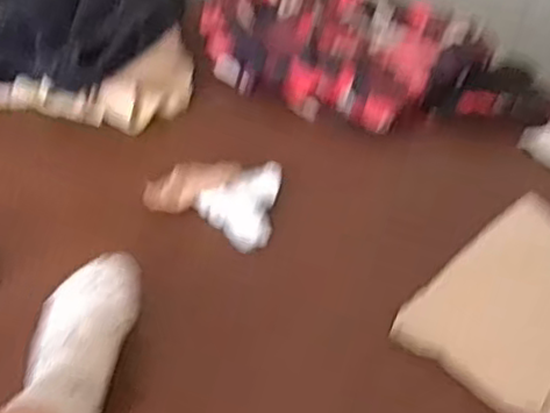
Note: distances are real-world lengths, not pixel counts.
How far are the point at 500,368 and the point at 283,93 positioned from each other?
505 mm

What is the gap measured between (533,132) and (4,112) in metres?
0.708

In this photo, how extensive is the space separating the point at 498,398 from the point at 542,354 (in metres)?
0.065

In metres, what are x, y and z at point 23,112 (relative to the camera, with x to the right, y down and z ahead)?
(-0.344, -0.128, 1.029)

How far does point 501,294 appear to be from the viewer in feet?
2.468

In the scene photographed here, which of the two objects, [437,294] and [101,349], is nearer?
[101,349]

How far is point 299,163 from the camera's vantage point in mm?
1062

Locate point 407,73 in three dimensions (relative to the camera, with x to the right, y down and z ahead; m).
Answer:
(0.178, -0.177, 1.010)

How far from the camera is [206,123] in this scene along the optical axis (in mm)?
1047

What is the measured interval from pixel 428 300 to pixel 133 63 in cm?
52.8

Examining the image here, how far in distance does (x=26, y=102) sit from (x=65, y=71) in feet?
0.364

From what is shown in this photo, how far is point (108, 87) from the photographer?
1.021m

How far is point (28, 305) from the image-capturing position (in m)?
0.800

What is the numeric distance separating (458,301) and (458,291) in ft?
0.045

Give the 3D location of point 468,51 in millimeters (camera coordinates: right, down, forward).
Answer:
(277, -220, 1077)

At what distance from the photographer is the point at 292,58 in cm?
103.1

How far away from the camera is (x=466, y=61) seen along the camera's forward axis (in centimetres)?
105.8

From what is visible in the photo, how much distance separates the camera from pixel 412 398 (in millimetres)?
740

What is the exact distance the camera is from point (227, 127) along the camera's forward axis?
1.053 meters
